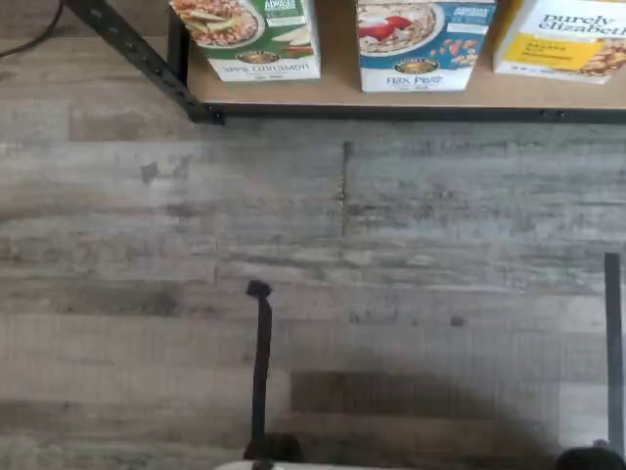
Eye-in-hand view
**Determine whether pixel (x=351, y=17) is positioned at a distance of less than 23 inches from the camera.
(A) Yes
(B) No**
B

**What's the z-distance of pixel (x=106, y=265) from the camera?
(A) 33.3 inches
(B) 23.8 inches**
A

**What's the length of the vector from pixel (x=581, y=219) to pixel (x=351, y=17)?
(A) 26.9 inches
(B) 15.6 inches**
B

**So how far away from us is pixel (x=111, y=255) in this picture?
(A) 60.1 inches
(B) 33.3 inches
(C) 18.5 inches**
B

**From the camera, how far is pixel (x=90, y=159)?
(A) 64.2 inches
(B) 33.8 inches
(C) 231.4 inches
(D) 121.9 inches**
B

